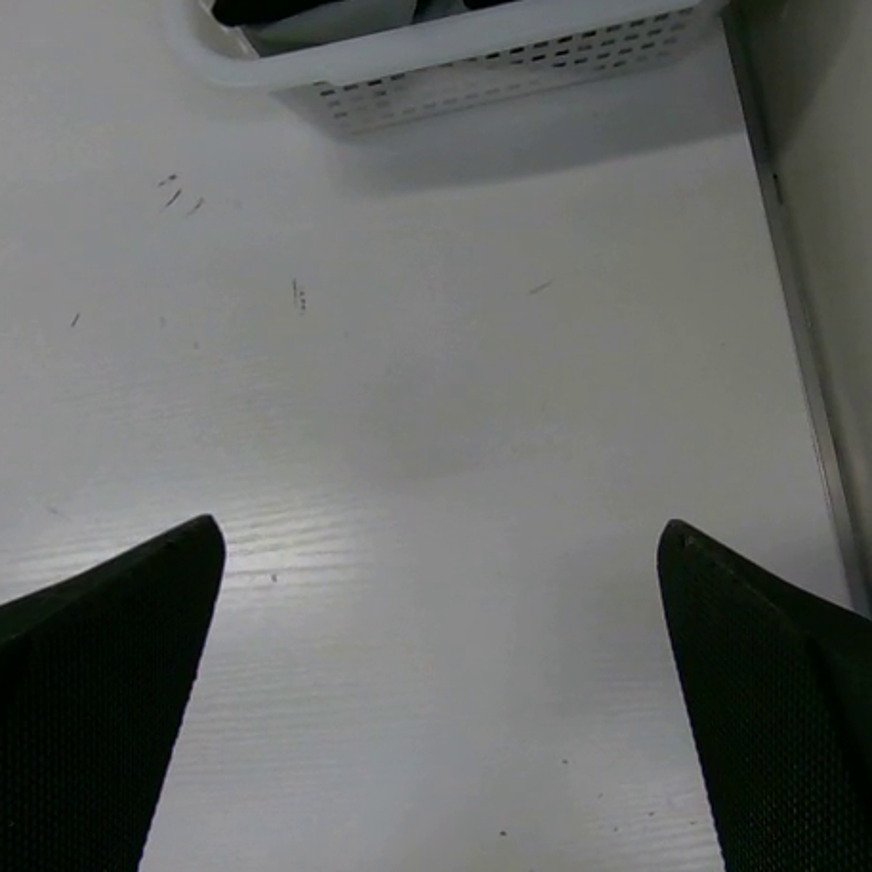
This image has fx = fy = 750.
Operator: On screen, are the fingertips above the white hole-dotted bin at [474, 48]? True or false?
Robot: False.
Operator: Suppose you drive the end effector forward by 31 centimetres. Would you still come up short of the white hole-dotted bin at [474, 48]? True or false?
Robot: False.
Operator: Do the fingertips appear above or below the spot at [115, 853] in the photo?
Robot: Above.
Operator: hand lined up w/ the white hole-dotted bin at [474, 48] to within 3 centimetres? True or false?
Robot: True.
